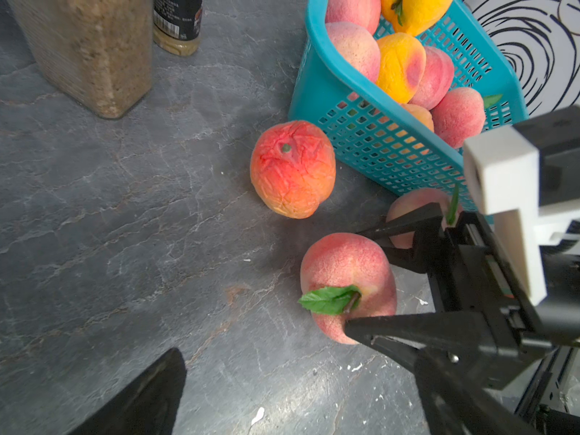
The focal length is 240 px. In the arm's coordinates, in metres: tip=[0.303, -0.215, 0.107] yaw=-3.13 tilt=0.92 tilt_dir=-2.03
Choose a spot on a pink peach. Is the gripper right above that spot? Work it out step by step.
Pink peach: at (355, 44)
Spot straight below the gripper: (226, 333)
Gap right in the picture ≈ 0.075 m
Gap up in the picture ≈ 0.231 m
Picture right, in the arm's axes = (cos(yaw), sin(yaw)) = (cos(-3.13), sin(-3.13)) = (-1.000, -0.012)
Picture up, in the arm's axes = (-sin(yaw), cos(yaw)) = (0.012, -1.000)
Move = gap right × picture right + gap up × picture up = 0.075 × (-1.000, -0.012) + 0.231 × (0.012, -1.000) = (-0.072, -0.232) m
New position = tip + move = (0.303, -0.215) + (-0.072, -0.232) = (0.231, -0.447) m
Distance to move = √((-0.072)² + (-0.232)²) = 0.243 m
Lined up (within 0.02 m)? 0.243 ≥ 0.02, so no
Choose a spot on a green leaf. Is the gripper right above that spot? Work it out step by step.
Green leaf: at (328, 299)
Spot straight below the gripper: (226, 333)
Gap right in the picture ≈ 0.053 m
Gap up in the picture ≈ 0.021 m
Picture right, in the arm's axes = (cos(yaw), sin(yaw)) = (cos(-3.13), sin(-3.13)) = (-1.000, -0.012)
Picture up, in the arm's axes = (-sin(yaw), cos(yaw)) = (0.012, -1.000)
Move = gap right × picture right + gap up × picture up = 0.053 × (-1.000, -0.012) + 0.021 × (0.012, -1.000) = (-0.053, -0.022) m
New position = tip + move = (0.303, -0.215) + (-0.053, -0.022) = (0.250, -0.237) m
Distance to move = √((-0.053)² + (-0.022)²) = 0.057 m
Lined up (within 0.02 m)? 0.057 ≥ 0.02, so no
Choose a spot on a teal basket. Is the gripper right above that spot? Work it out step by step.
Teal basket: at (382, 141)
Spot straight below the gripper: (226, 333)
Gap right in the picture ≈ 0.104 m
Gap up in the picture ≈ 0.148 m
Picture right, in the arm's axes = (cos(yaw), sin(yaw)) = (cos(-3.13), sin(-3.13)) = (-1.000, -0.012)
Picture up, in the arm's axes = (-sin(yaw), cos(yaw)) = (0.012, -1.000)
Move = gap right × picture right + gap up × picture up = 0.104 × (-1.000, -0.012) + 0.148 × (0.012, -1.000) = (-0.102, -0.149) m
New position = tip + move = (0.303, -0.215) + (-0.102, -0.149) = (0.201, -0.364) m
Distance to move = √((-0.102)² + (-0.149)²) = 0.181 m
Lined up (within 0.02 m)? 0.181 ≥ 0.02, so no
